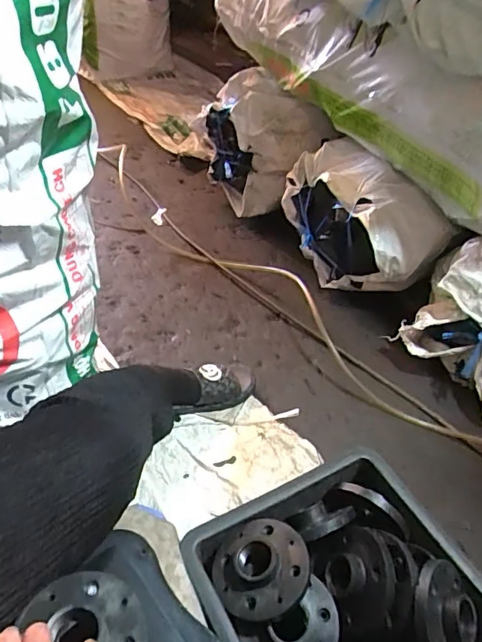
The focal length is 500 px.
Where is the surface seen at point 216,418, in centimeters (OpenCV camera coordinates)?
(-4.4, 17.9, 92.0)

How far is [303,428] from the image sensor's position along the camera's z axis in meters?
0.890

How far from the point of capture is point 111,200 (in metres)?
1.451

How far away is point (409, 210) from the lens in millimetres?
1059

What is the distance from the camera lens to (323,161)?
121.7 cm

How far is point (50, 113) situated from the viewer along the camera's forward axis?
1.726 ft

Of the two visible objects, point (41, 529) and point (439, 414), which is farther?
point (439, 414)

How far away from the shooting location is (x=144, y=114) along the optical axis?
6.427 ft

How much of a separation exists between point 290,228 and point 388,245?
1.088ft

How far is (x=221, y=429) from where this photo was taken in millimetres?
903

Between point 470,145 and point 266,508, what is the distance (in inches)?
26.01

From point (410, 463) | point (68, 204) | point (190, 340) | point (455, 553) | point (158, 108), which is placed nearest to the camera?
point (455, 553)

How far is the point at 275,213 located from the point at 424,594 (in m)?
1.061

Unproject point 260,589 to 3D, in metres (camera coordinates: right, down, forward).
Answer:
(0.018, 0.255, 0.479)

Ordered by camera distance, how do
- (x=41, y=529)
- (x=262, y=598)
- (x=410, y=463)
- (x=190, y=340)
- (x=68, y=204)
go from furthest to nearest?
(x=190, y=340), (x=410, y=463), (x=68, y=204), (x=262, y=598), (x=41, y=529)

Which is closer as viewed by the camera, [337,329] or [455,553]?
[455,553]

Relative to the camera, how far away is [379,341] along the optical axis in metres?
1.139

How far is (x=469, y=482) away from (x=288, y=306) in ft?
1.705

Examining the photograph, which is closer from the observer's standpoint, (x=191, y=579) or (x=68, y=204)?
(x=191, y=579)

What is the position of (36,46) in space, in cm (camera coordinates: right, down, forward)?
(-20.7, -27.8, 50.8)

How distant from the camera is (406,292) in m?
1.156

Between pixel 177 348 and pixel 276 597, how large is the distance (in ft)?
2.073

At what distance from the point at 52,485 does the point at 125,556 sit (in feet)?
0.403
